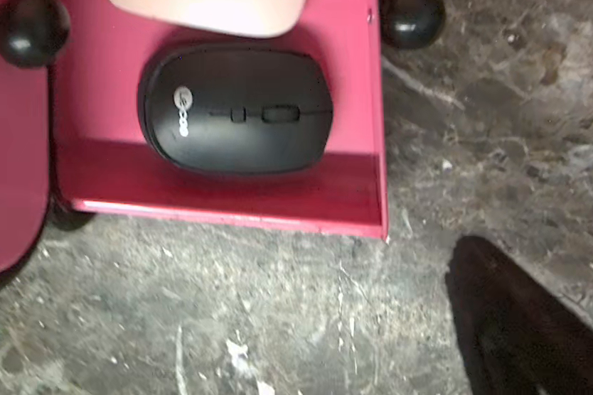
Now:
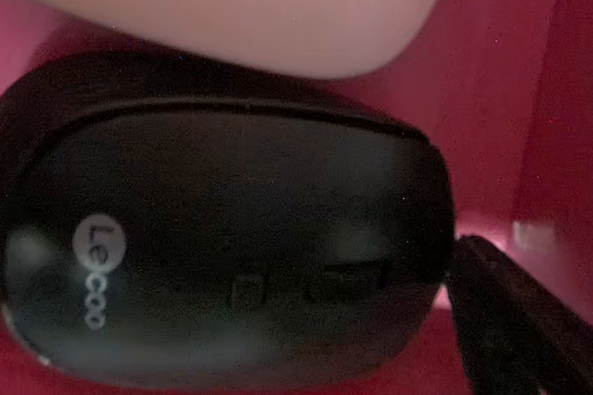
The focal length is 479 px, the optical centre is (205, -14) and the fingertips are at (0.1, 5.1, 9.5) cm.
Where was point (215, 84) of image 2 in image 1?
[222, 40]
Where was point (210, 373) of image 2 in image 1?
[229, 154]
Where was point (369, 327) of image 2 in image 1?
[297, 140]
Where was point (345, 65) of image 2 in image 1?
[267, 28]
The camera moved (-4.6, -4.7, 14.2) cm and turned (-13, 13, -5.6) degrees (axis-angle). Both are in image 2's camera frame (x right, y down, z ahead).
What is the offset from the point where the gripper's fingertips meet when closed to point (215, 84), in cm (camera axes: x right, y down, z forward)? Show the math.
Match in image 1: (222, 40)
Lens distortion: small
Without the rotation = (222, 40) rotated by (13, -13, 5.6) degrees = (112, -73)
Shift in y = -73 - 84 = -157 px
Pixels from centre = -73 - (-14) = -59 px
Depth = (focal length × move down - pixels from centre × move ahead) / shift = (479 × (-4.7) - (-59) × 14.2) / (-157) = (-2251.3 - (-837.8)) / (-157) = -1413.5 / (-157) = 9.0 cm
Right of the camera = (x - centre x) × depth / focal length = (215 - 205) × 9.0 / 479 = 0.2 cm
Down from the camera = (y - centre y) × depth / focal length = (84 - (-14)) × 9.0 / 479 = 1.8 cm
From the fingertips = (right, down, depth) - fingertips = (0.2, 1.8, 9.0) - (0.1, 5.1, 9.5) = (0.1, -3.3, -0.5) cm
Between the fingers? no
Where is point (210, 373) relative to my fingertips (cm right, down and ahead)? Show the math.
Match in image 1: (229, 154)
Lens distortion: small
Without the rotation = (229, 154) rotated by (13, -13, 5.6) degrees = (110, 37)
Shift in y = 37 - 373 = -336 px
Pixels from centre = 37 - (-14) = 51 px
Depth = (focal length × move down - pixels from centre × move ahead) / shift = (479 × (-4.7) - 51 × 14.2) / (-336) = (-2251.3 - 724.2) / (-336) = -2975.5 / (-336) = 8.9 cm
Right of the camera ≈ 0.1 cm
Down from the camera ≈ 6.7 cm
From the fingertips = (right, down, depth) - fingertips = (0.1, 6.7, 8.9) - (0.1, 5.1, 9.5) = (0.0, 1.6, -0.6) cm
Between the fingers? maybe
